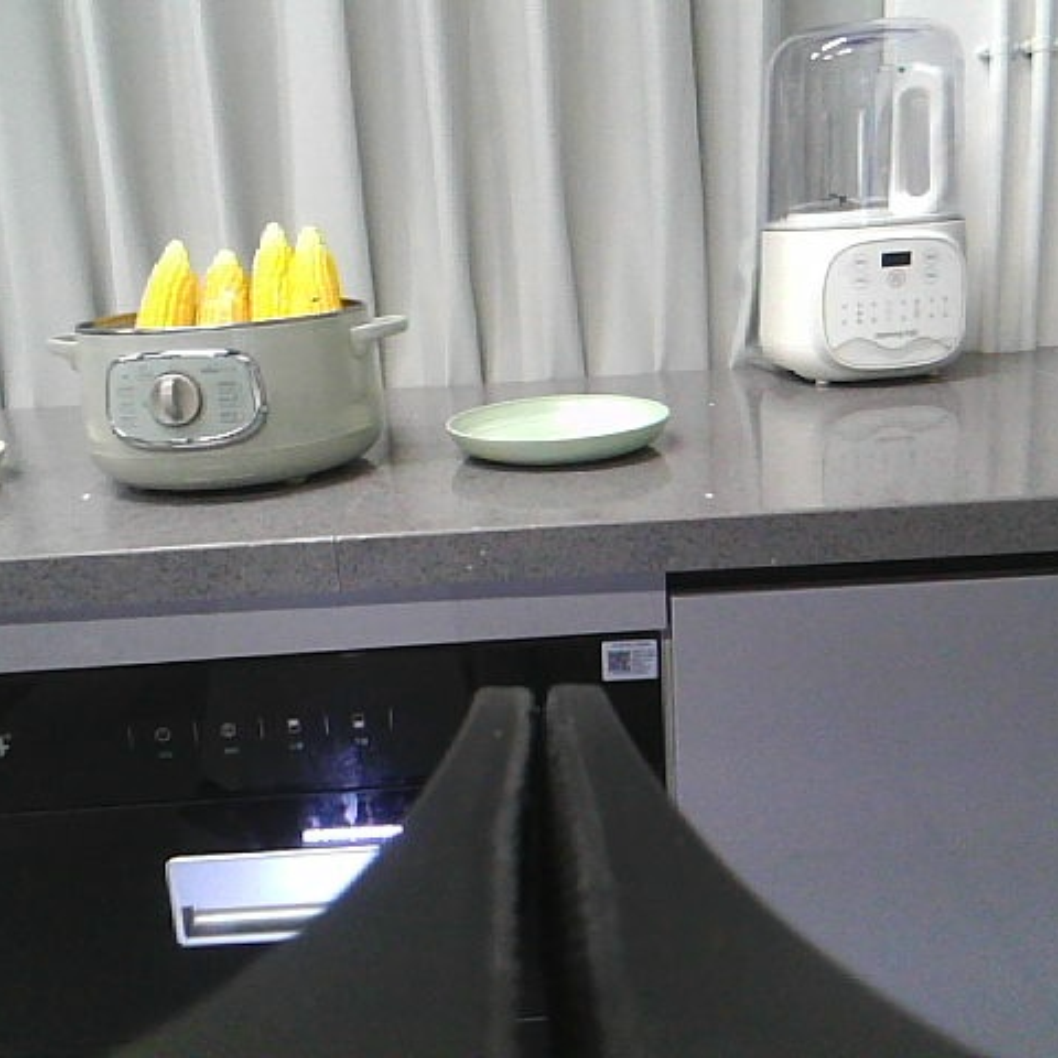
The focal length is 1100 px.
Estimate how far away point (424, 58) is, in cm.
124.2
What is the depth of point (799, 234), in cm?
114.5
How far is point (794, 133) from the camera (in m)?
1.232
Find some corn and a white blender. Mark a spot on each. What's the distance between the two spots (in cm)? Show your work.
Corn: pixel (243, 281), depth ≈ 100.6 cm
White blender: pixel (862, 212), depth ≈ 116.0 cm
Difference across the image ≈ 61.5 cm
Depth difference = 116.0 − 100.6 = 15.4 cm
Straight-line distance = √(difference across the image² + depth difference²) = √(61.5² + 15.4²) = 63.4 cm
